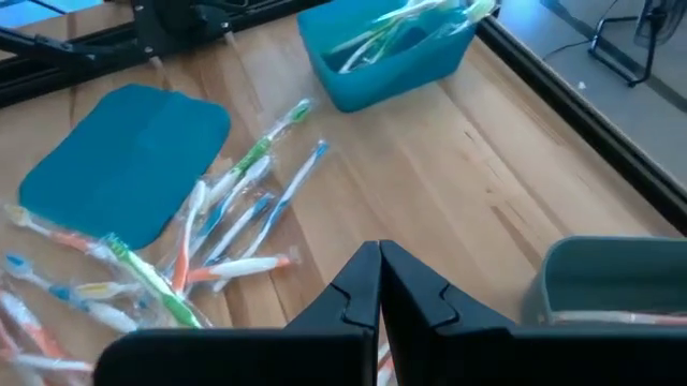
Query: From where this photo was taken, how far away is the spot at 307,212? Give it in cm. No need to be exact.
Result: 35
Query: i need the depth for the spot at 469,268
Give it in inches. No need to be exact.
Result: 12
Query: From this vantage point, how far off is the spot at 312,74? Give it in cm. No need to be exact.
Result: 46
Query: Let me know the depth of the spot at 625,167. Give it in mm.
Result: 352
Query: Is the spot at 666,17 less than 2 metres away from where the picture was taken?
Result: Yes.
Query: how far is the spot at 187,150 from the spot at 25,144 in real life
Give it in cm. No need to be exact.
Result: 21
